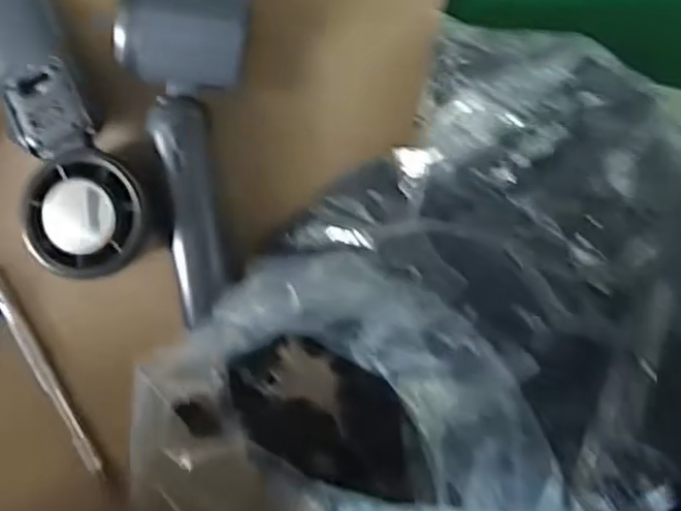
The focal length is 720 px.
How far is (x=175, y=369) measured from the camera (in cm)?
30.9

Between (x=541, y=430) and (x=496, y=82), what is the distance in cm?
16.0

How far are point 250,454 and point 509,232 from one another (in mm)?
169

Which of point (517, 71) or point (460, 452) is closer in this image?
point (517, 71)

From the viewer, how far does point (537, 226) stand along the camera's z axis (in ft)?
1.080

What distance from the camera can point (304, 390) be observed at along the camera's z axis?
0.368m

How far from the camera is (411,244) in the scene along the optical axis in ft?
1.047

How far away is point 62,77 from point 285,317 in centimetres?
14.4

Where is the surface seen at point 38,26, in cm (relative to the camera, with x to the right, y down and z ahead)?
(-13.5, -10.3, 30.3)

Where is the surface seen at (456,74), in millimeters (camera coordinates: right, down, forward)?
(53, -84, 328)

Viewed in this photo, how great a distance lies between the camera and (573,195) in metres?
0.329

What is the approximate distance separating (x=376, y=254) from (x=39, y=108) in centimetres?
16.1

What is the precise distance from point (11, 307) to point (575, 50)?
11.65 inches

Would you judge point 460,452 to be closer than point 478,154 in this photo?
No

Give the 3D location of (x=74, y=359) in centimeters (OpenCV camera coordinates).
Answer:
(-13.7, 5.3, 36.4)

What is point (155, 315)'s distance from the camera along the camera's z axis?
0.377 m

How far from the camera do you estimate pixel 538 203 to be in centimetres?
32.9

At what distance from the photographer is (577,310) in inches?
12.88

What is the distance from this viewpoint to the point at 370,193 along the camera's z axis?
13.17 inches

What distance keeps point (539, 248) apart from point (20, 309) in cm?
25.4

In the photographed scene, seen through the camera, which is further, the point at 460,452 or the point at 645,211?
the point at 460,452
